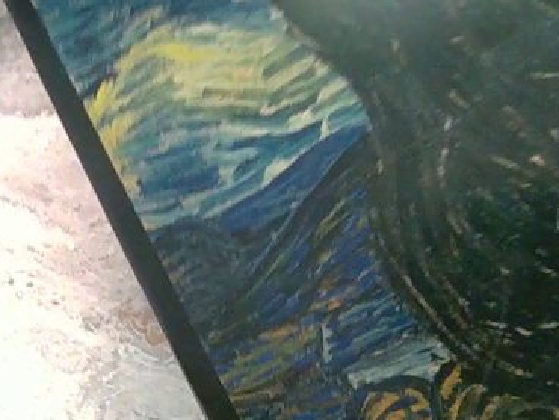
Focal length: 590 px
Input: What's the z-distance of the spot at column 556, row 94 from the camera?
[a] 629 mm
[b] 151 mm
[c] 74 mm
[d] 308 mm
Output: c
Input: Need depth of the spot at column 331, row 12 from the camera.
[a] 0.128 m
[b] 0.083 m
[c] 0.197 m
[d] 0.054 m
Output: b
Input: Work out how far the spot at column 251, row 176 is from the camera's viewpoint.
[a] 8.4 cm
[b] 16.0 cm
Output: a
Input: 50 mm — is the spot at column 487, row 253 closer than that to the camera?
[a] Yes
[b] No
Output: b
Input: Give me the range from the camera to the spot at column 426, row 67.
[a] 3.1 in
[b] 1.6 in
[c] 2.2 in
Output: a
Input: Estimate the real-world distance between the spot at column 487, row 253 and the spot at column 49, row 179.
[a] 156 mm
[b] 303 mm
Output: a
